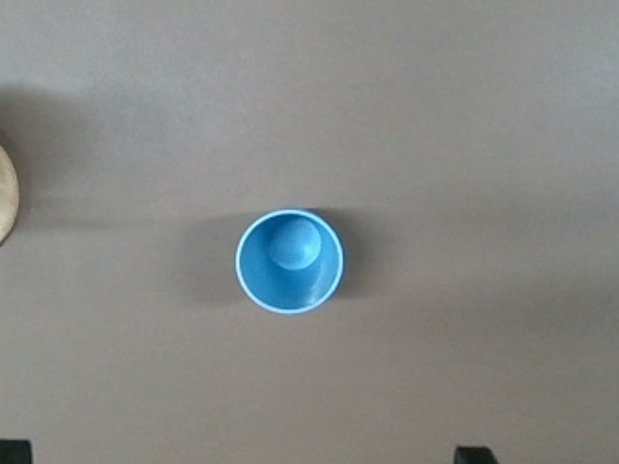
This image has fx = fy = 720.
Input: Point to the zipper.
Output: can't see any zipper
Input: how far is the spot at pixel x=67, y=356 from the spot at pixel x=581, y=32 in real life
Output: around 53.4 cm
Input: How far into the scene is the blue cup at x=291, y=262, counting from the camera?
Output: around 63.0 cm
